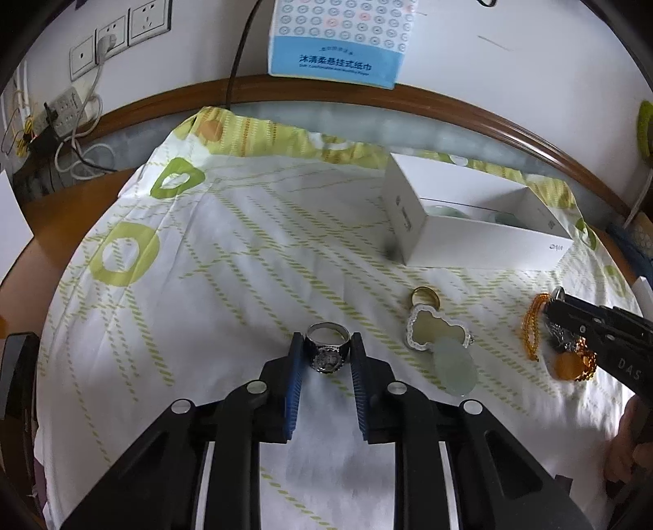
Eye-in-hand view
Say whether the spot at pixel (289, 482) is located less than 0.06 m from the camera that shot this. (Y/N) N.
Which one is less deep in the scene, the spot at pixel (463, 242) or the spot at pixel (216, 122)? spot at pixel (463, 242)
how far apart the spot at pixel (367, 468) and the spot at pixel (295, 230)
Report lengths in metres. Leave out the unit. 0.162
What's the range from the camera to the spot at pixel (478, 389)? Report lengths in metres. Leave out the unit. 0.116
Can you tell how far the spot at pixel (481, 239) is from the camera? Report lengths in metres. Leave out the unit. 0.153
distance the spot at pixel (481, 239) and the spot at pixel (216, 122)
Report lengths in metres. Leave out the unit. 0.317
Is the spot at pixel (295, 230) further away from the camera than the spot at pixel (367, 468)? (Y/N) Y.
